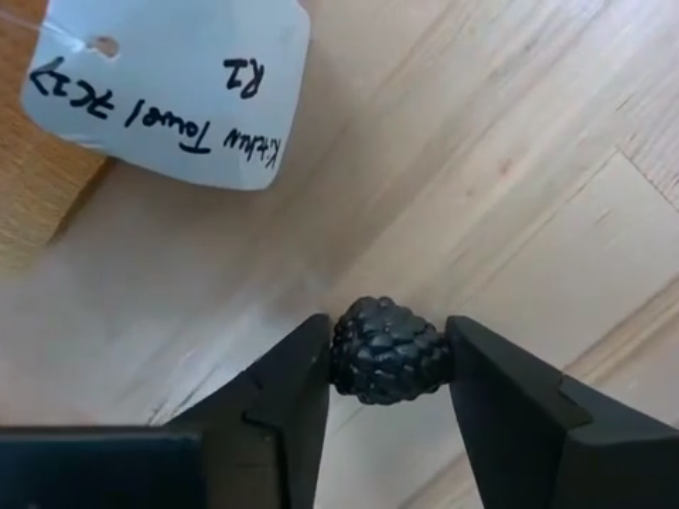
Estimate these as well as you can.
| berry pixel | [355, 352] |
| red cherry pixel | Red cherry not found |
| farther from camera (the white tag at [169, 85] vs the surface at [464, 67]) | The surface at [464, 67] |
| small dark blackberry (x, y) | [389, 351] |
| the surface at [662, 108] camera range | 3.5 in |
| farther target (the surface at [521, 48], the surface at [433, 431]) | The surface at [433, 431] |
